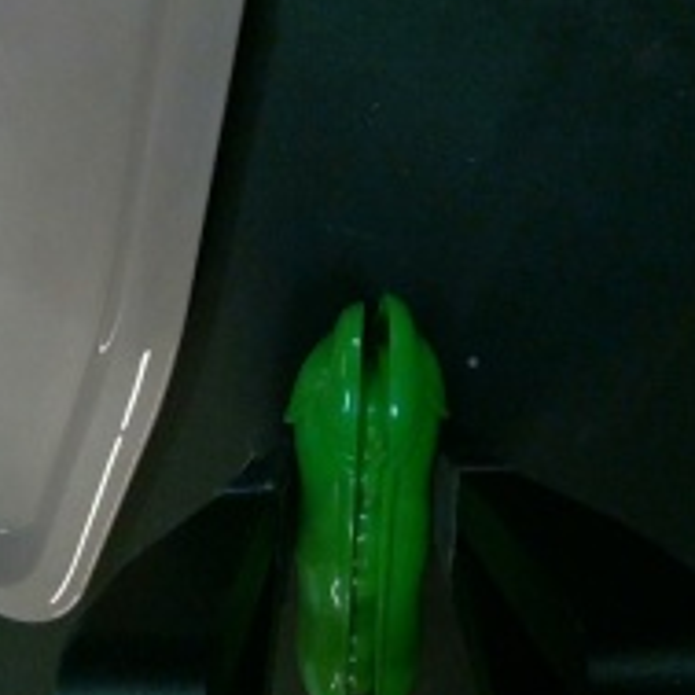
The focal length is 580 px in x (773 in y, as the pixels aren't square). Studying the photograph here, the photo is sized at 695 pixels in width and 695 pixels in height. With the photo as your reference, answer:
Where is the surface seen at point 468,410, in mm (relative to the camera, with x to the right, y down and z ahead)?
(30, 12, 146)

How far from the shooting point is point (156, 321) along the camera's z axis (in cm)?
13.3

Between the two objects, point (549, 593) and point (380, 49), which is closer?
point (549, 593)

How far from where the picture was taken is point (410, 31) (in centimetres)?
12.1

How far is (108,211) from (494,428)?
0.10 metres

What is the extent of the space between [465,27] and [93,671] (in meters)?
0.11

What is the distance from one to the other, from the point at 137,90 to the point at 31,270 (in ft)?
0.14

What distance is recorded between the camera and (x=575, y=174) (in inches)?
5.07

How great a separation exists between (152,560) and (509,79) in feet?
0.33

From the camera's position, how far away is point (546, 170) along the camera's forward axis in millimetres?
129

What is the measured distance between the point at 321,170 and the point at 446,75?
0.03 metres

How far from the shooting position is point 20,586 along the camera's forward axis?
0.15 m

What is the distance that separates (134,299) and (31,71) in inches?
1.60

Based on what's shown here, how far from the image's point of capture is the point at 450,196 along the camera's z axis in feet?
0.43

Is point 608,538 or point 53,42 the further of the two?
point 53,42

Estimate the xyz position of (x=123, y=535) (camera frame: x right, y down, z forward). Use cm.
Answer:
(-6.3, 4.0, 15.9)

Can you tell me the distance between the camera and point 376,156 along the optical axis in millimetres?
128

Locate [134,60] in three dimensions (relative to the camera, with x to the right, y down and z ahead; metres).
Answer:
(-0.044, -0.044, 0.119)

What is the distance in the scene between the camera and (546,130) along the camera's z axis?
0.13m

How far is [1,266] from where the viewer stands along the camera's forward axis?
0.13 meters
